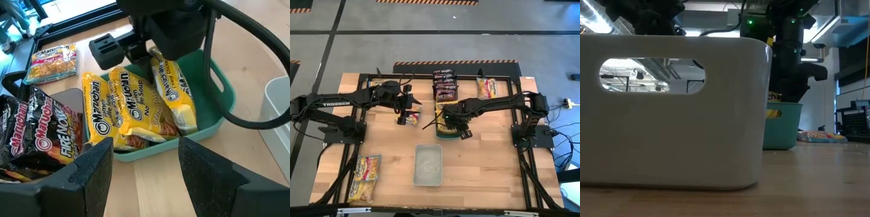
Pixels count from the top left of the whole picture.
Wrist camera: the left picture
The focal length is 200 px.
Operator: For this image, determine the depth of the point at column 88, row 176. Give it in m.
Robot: The point at column 88, row 176 sits about 0.062 m away.
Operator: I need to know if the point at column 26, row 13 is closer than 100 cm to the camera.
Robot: No.
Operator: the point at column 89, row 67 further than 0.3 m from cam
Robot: Yes.
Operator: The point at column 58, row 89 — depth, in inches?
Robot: It's 17.8 in away.
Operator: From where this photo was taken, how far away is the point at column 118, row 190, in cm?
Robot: Roughly 29.8 cm.
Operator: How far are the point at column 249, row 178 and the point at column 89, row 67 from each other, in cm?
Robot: approx 46.3 cm
